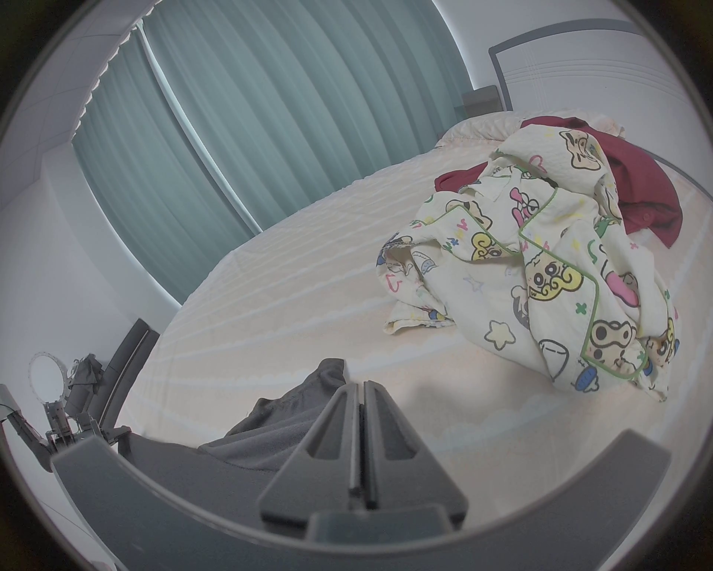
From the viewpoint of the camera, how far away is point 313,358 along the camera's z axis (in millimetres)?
207

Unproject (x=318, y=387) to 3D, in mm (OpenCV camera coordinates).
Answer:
(-35, 93, 162)

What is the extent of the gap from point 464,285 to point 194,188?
5.981 feet

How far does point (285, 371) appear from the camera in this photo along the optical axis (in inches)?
8.27

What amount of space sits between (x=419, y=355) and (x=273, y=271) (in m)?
0.421

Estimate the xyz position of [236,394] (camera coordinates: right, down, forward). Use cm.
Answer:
(-16.3, 14.8, 21.4)

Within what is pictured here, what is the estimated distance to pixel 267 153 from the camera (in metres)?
1.032

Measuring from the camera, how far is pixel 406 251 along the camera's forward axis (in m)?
0.182

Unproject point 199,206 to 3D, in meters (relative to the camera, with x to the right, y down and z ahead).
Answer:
(-1.258, -0.631, 1.205)

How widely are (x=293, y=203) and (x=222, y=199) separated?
1.870 feet

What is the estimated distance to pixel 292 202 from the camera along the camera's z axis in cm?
125.5

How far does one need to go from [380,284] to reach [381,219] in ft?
0.665

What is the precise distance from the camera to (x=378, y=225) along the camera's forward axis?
0.381 meters

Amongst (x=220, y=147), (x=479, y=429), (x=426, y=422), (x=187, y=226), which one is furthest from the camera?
(x=187, y=226)

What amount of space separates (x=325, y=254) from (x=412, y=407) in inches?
12.88

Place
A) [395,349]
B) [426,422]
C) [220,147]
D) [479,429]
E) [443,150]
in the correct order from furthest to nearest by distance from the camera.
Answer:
1. [220,147]
2. [443,150]
3. [395,349]
4. [426,422]
5. [479,429]

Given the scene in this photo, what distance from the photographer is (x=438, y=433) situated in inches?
4.22

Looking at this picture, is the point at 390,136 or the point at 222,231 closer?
the point at 390,136

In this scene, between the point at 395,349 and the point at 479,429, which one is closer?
the point at 479,429

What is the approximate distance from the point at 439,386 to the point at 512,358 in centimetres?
5.9

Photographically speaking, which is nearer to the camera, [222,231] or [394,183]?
[394,183]

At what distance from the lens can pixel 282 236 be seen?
707 millimetres

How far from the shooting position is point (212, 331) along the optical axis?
39.5cm
